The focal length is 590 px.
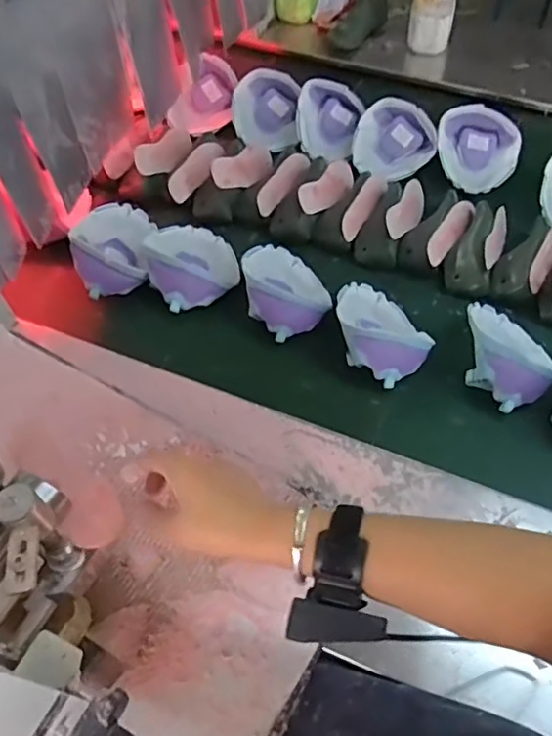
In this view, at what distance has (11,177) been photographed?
80.2cm

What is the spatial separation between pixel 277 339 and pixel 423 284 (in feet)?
0.824

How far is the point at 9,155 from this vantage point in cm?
79.3

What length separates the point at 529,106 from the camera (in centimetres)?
122.4

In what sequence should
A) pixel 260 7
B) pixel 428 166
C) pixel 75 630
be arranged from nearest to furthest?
pixel 75 630
pixel 428 166
pixel 260 7

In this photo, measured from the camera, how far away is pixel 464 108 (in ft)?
3.565

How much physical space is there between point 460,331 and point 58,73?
62.6 centimetres

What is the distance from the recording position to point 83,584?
519mm

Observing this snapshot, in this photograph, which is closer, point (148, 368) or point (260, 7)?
point (148, 368)

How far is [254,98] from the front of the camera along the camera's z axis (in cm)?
115.7

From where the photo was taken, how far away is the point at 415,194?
994 millimetres

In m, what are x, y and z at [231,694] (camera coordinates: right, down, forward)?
(-0.043, 0.315, 0.536)

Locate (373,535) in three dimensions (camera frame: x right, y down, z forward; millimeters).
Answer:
(71, 123, 415)

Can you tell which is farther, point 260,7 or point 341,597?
point 260,7

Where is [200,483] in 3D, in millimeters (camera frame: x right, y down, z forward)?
(-59, 93, 461)

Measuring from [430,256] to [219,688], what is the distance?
668 mm

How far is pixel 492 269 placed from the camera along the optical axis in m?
0.911

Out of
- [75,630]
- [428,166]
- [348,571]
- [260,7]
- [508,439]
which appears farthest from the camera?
[260,7]

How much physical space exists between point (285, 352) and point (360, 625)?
0.474 m

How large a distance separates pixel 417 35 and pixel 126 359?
3.034ft

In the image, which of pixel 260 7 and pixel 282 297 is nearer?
pixel 282 297

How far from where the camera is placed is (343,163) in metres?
1.048

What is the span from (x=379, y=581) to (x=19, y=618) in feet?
1.024
